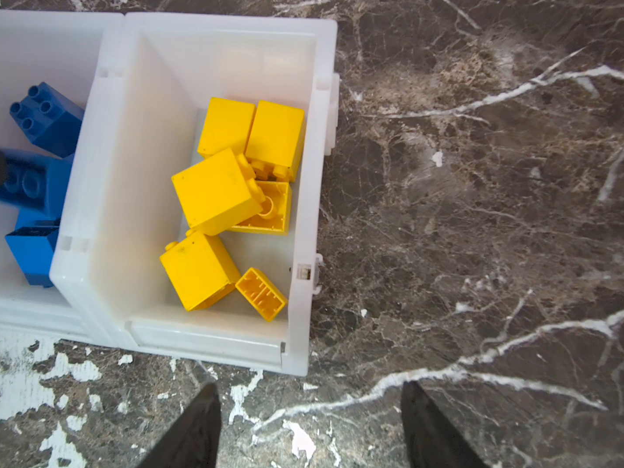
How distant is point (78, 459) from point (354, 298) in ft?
0.726

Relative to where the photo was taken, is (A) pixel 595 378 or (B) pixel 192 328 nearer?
(B) pixel 192 328

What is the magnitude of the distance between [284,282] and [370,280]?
0.061m

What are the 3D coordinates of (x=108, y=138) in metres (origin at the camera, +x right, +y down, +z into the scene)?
(-0.107, -0.047, 0.153)

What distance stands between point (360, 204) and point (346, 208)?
0.011m

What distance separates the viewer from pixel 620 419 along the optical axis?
18.8cm

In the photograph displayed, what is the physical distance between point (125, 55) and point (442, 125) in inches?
8.29

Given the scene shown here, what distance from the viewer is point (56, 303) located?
0.184m

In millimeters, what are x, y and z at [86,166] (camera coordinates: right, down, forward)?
(-117, -33, 152)

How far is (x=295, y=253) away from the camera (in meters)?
0.139

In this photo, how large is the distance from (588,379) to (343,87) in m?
0.251

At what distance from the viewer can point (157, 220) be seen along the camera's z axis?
0.632 ft

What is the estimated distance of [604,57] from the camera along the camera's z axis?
221 millimetres

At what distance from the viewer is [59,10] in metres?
0.267

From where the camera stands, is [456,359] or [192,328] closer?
[192,328]

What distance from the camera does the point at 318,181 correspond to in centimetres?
14.2

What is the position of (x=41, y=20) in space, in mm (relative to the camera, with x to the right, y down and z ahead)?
(-156, -115, 168)

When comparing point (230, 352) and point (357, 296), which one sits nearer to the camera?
point (230, 352)

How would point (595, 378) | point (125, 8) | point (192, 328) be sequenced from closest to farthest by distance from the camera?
point (192, 328) → point (595, 378) → point (125, 8)

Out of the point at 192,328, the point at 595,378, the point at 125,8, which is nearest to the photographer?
the point at 192,328

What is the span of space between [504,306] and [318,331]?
12.7cm

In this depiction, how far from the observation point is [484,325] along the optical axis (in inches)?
7.93

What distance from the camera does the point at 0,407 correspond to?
0.713 feet
